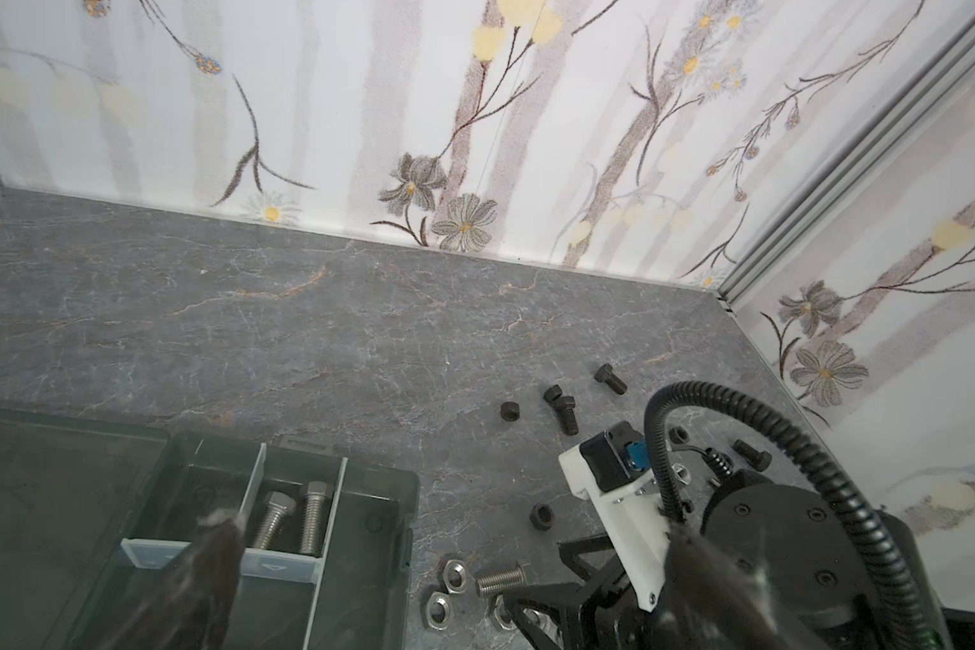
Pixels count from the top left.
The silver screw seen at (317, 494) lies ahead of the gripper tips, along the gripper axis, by 189 mm.
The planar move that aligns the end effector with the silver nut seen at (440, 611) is 7 mm left and 280 mm down.
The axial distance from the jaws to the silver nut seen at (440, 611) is 143 mm.
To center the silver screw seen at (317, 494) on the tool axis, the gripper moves 109 mm left and 206 mm down.
